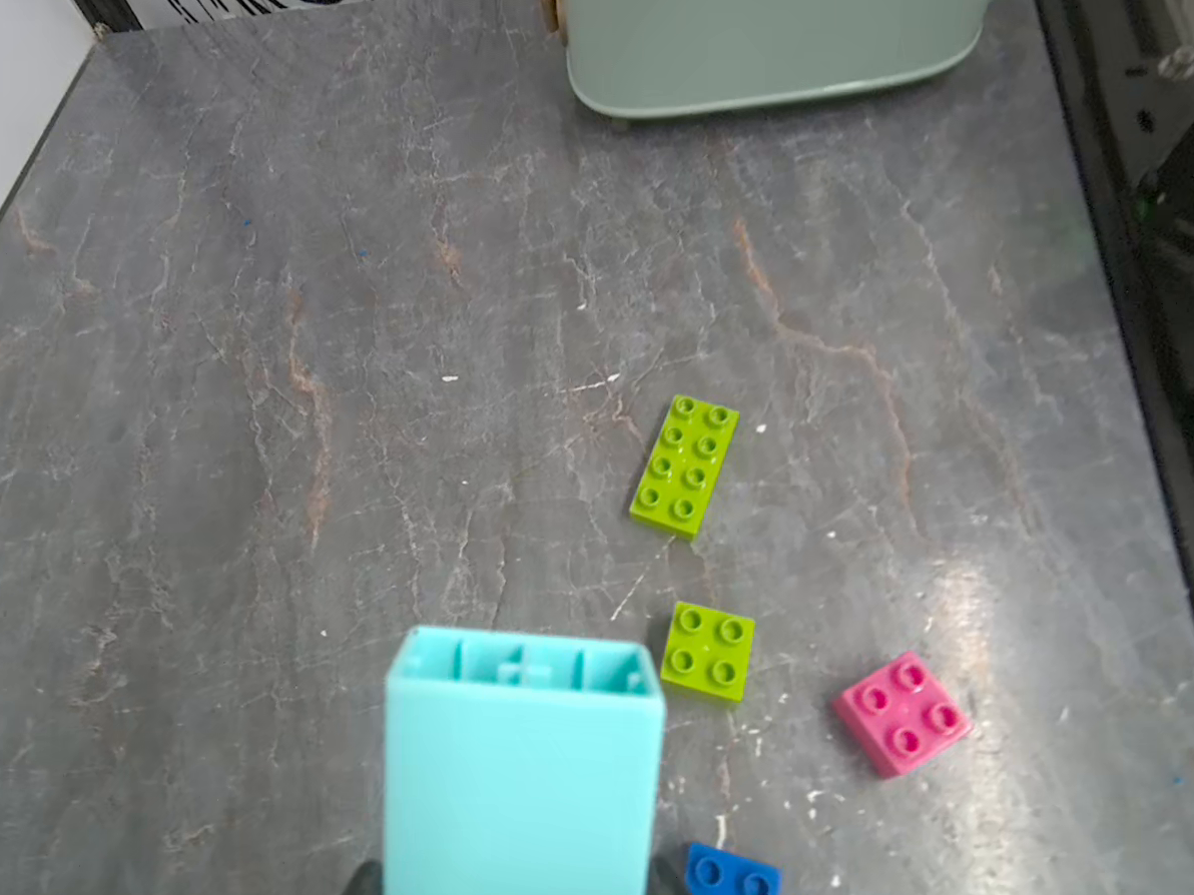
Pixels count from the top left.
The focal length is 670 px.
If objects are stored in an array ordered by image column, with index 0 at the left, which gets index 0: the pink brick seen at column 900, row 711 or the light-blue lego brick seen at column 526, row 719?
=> the light-blue lego brick
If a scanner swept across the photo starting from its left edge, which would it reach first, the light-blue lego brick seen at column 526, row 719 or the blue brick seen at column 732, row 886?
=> the light-blue lego brick
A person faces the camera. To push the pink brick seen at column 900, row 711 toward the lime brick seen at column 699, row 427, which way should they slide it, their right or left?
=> right
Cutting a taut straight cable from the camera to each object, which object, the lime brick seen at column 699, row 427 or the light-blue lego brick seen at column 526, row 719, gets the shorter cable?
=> the light-blue lego brick
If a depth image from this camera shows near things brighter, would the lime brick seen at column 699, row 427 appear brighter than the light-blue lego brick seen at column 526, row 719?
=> no
